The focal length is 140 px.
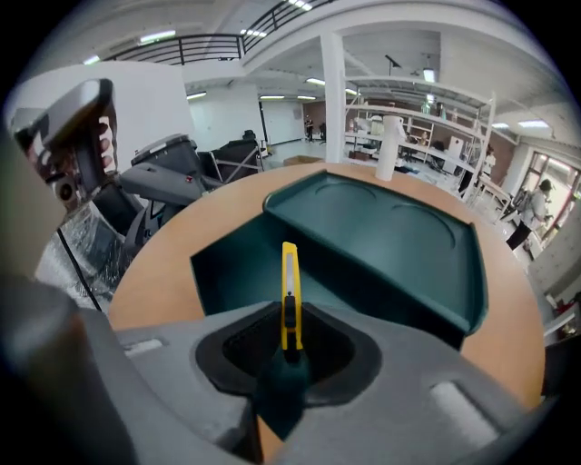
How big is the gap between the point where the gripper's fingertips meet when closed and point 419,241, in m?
0.140

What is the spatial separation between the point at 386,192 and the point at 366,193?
0.033m

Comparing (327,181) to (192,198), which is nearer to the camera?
(327,181)

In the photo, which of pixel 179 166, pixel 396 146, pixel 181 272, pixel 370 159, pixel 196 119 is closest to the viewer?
pixel 181 272

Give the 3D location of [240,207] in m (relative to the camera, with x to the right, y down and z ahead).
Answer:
(-0.128, -0.060, 0.320)

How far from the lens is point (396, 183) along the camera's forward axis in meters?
0.353

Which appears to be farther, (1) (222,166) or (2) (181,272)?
(1) (222,166)

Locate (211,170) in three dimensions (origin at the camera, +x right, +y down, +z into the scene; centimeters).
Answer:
(-73.4, -56.3, 108.5)

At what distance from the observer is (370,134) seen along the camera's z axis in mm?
1580

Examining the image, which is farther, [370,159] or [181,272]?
[370,159]

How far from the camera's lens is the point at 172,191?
0.374 m

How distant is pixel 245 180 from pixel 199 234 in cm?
27.7

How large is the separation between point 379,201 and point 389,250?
8.0 cm

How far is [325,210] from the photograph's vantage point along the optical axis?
15.4 centimetres

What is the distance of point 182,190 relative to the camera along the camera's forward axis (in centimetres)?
42.9

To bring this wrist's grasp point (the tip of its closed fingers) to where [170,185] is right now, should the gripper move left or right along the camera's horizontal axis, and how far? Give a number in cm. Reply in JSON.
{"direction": "left", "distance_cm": 44.8}

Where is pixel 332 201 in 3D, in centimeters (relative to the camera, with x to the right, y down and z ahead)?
(5.0, -3.9, 16.5)

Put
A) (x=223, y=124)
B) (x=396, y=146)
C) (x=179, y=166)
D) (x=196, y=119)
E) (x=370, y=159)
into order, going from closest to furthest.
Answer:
(x=396, y=146) → (x=179, y=166) → (x=370, y=159) → (x=196, y=119) → (x=223, y=124)

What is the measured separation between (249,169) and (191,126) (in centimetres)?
312.1

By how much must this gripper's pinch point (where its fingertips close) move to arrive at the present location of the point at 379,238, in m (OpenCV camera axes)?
(0.088, -0.047, 0.009)

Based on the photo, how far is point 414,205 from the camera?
145 mm

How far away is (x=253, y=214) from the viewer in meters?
0.291

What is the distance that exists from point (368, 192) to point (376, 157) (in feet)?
7.842

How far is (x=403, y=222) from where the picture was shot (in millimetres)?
126

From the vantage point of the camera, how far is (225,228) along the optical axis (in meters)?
0.266

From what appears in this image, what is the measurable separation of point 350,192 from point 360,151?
7.929 ft
